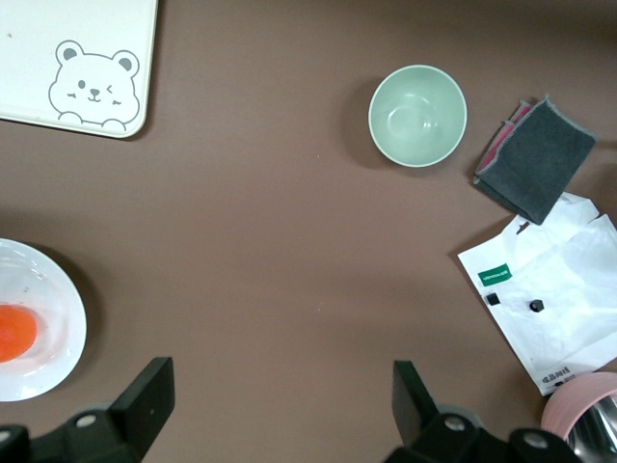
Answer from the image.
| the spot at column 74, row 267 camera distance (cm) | 52 |
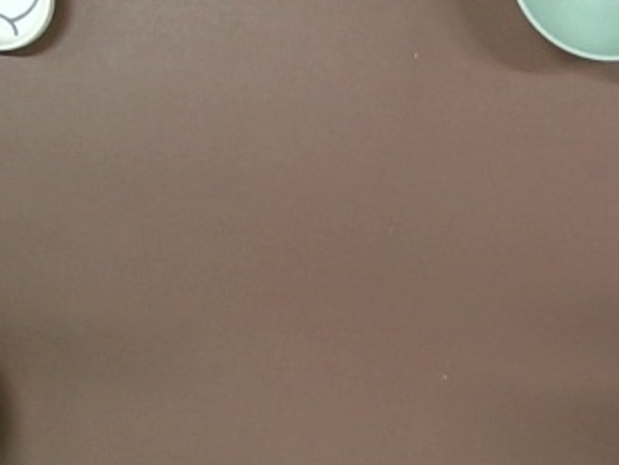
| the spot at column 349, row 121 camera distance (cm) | 51 |
